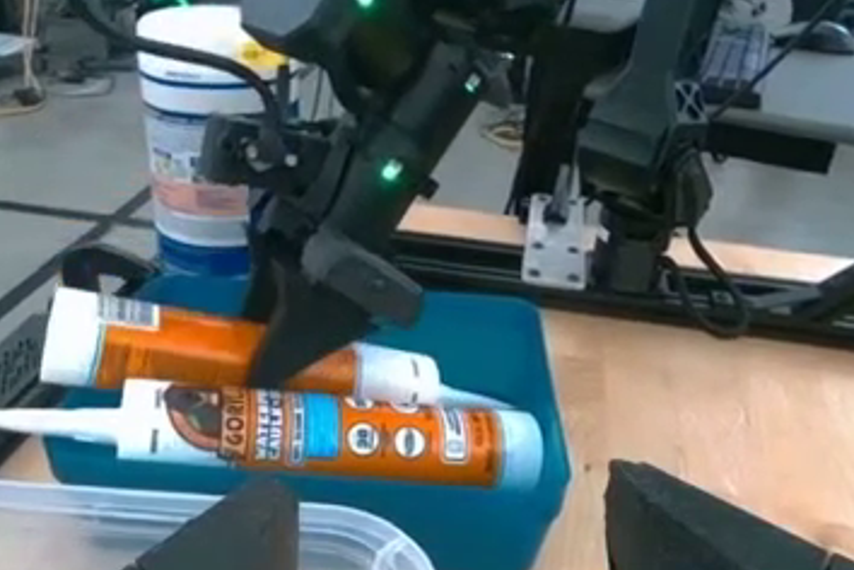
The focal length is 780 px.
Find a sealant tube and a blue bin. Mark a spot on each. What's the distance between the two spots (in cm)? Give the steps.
Sealant tube: at (256, 428), depth ≈ 36.1 cm
Blue bin: at (476, 525), depth ≈ 36.6 cm
Offset in the image plane ≈ 11.2 cm
Depth offset = 36.6 − 36.1 = 0.5 cm
Total distance = √(offset in the image plane² + depth offset²) = √(11.2² + 0.5²) = 11.2 cm
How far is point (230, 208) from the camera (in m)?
0.534
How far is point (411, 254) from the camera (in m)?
0.678
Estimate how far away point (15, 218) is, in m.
2.732
